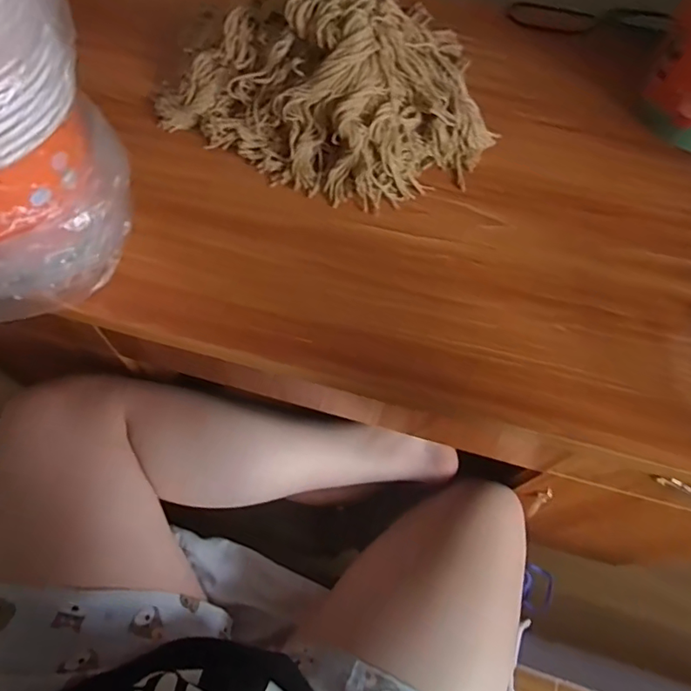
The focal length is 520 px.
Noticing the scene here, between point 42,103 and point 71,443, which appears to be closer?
point 42,103

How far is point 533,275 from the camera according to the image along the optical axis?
1.636 ft

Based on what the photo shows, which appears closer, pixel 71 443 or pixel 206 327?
pixel 206 327

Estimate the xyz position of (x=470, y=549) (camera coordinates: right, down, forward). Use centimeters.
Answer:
(14.4, 23.3, 60.9)

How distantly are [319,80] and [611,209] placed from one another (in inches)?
12.83

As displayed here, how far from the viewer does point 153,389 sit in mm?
608

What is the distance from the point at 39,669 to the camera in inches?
19.07

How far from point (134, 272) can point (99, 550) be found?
0.995 feet

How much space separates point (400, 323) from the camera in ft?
1.49

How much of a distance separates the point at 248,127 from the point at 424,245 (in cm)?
21.8

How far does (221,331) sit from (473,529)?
373 millimetres

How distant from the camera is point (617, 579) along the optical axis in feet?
3.31

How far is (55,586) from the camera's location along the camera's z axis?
53.3 cm

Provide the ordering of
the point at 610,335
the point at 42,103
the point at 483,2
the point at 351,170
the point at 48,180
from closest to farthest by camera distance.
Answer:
the point at 42,103 < the point at 48,180 < the point at 610,335 < the point at 351,170 < the point at 483,2

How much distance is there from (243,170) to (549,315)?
0.33 metres

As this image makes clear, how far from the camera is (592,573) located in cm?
107.2

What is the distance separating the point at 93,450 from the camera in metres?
0.56

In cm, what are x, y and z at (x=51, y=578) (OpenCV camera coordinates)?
(-29.8, 23.6, 53.6)

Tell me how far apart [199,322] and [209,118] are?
0.22 meters

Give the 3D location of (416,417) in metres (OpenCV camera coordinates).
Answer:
(0.074, 0.076, 0.554)

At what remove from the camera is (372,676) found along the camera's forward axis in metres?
0.52

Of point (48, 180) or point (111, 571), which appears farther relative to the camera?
point (111, 571)

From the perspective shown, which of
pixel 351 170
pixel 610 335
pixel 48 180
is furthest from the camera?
pixel 351 170
